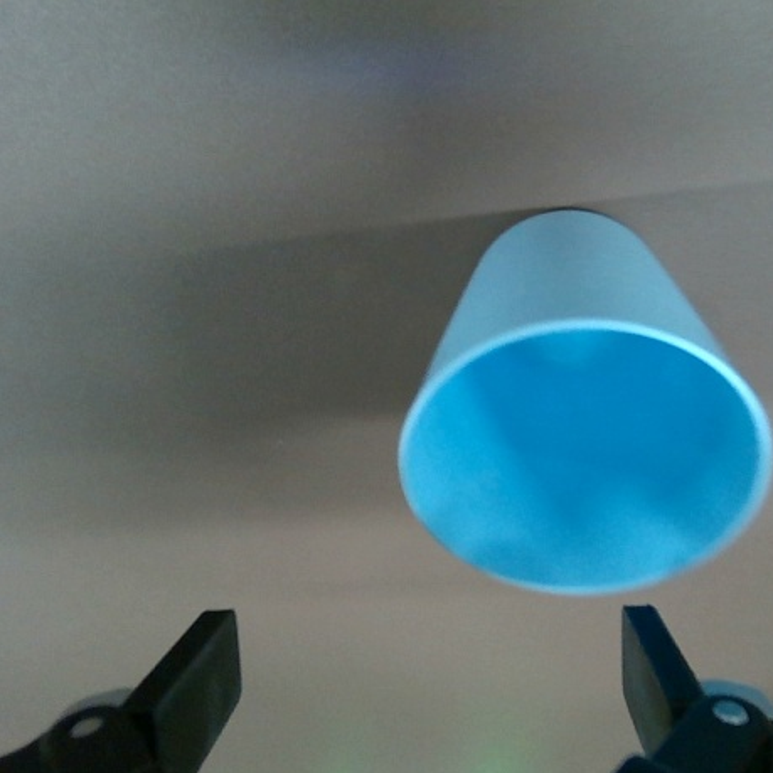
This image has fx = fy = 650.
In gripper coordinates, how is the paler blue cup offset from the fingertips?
0.043 m right, 0.038 m up and 0.025 m forward to reach the paler blue cup.
